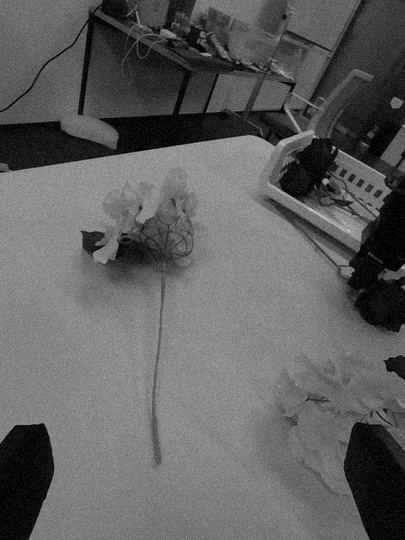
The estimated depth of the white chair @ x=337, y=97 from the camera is 2.26 m.
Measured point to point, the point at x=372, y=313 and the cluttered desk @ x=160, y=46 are 1.84 m apart.
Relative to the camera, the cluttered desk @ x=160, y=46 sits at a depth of 1.76 m.
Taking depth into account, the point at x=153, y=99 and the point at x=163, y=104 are 0.16 m apart.
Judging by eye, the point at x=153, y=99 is 2.76 m from the camera.
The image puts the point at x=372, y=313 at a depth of 0.52 m.
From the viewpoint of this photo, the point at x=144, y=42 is 1.81 m away.
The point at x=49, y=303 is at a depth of 0.35 m.
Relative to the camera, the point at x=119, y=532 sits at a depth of 0.23 m.
